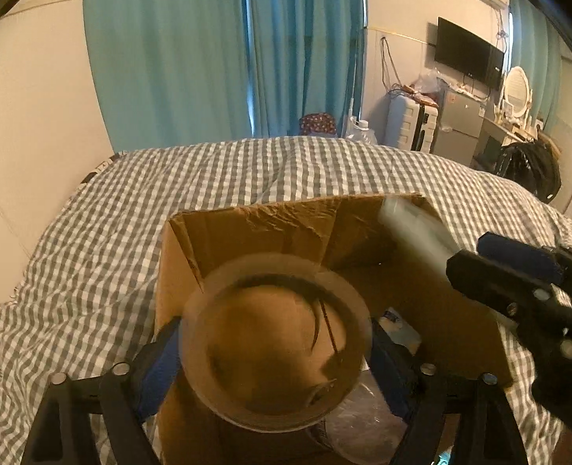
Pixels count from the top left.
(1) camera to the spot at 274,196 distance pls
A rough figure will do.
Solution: 32 centimeters
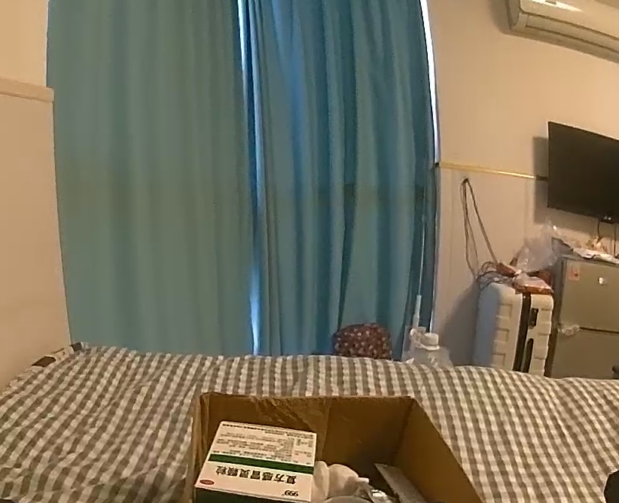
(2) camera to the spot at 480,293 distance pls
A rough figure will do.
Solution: 211 centimeters
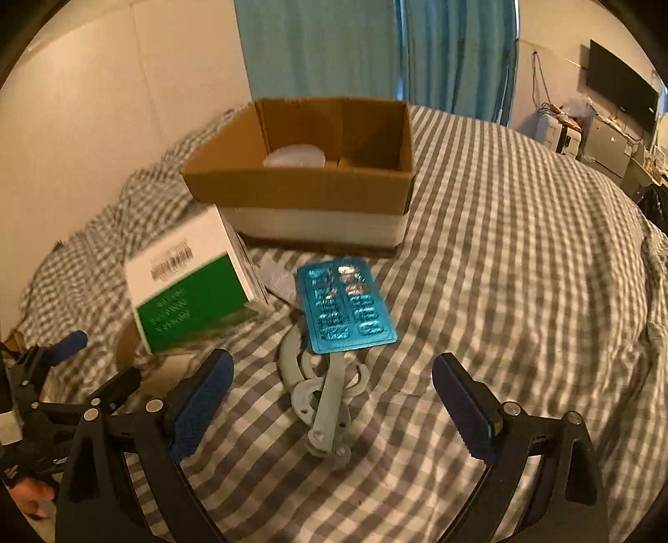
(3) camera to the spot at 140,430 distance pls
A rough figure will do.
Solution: 5 centimeters
